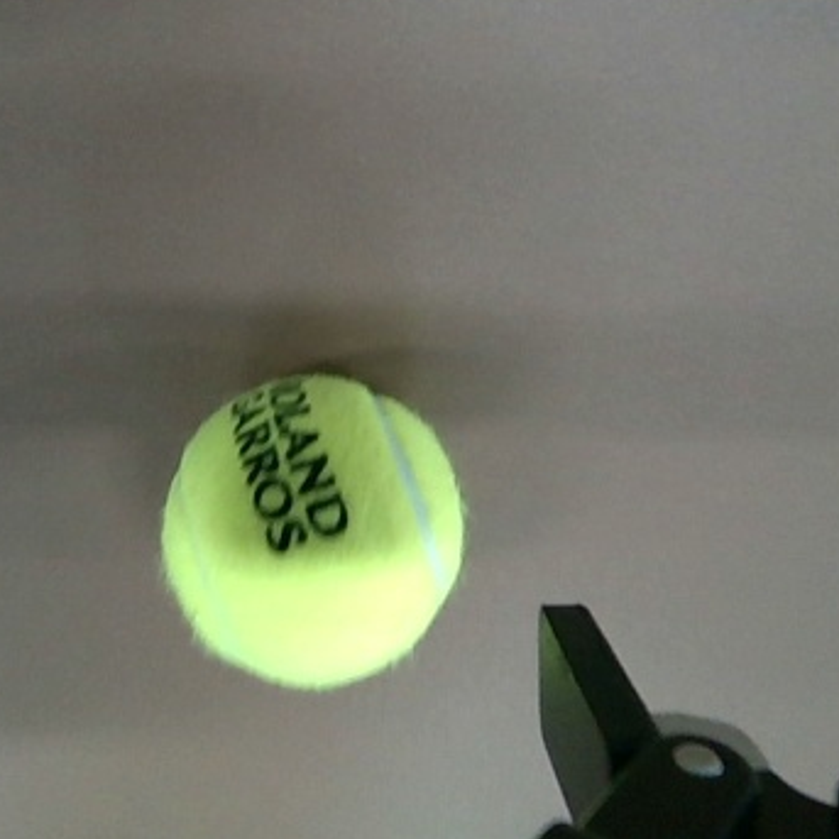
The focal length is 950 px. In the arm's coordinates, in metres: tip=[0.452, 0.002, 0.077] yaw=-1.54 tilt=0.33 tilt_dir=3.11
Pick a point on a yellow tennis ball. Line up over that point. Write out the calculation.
Yellow tennis ball: at (314, 514)
Going straight down, the gripper lands at: (269, 535)
Gap right in the image: about 0.008 m
Gap up in the image: about 0.003 m
Image right, in the arm's axes = (cos(yaw), sin(yaw)) = (cos(-1.54), sin(-1.54)) = (0.031, -1.000)
Image up, in the arm's axes = (-sin(yaw), cos(yaw)) = (1.000, 0.031)
Move = gap right * image right + gap up * image up = 0.008 * (0.031, -1.000) + 0.003 * (1.000, 0.031) = (0.003, -0.008) m
New position = tip + move = (0.452, 0.002) + (0.003, -0.008) = (0.455, -0.006) m
Length of the move = sqrt(0.003^2 + (-0.008)^2) = 0.009 m
Lined up before moving (within 0.02 m)? 0.009 < 0.02, so yes
